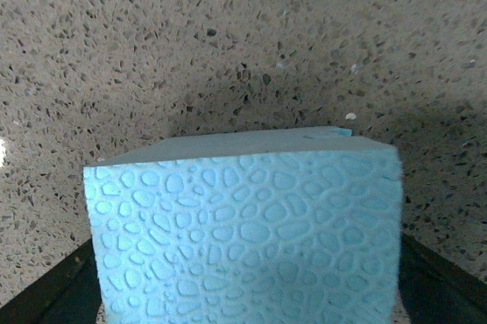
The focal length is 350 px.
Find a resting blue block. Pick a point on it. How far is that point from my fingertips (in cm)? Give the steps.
Where the fingertips would meet: pixel (240, 240), depth ~ 10.0 cm
Resting blue block: pixel (246, 247), depth ~ 6.5 cm
Forward = object depth - fingertip depth = 6.5 - 10.0 = -3.5 cm
Right of the fingertips ~ -0.2 cm
Down from the fingertips ~ -0.7 cm
Distance = sqrt(forward**2 + right**2 + down**2) = sqrt((-3.5)**2 + (-0.2)**2 + (-0.7)**2) = 3.6 cm
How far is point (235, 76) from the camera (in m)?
0.115
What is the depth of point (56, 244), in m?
0.135
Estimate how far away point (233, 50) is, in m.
0.114
